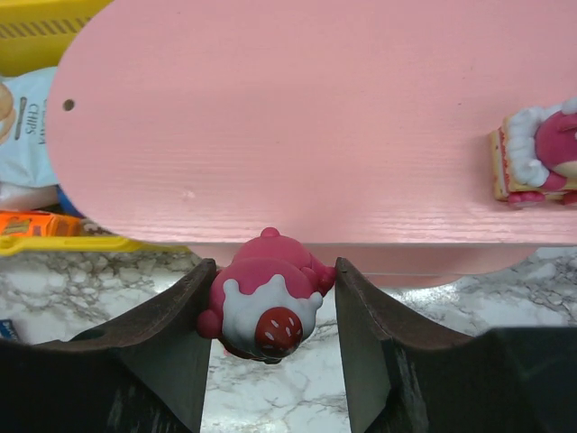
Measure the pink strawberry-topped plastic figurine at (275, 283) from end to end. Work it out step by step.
Physical size ≈ 4.7 cm
Opposite edges: (234, 354), (300, 243)
Size in the image = √((300 - 234)² + (354 - 243)²) = 129 px
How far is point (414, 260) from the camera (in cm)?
33.8
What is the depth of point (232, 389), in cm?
51.7
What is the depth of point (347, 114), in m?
0.20
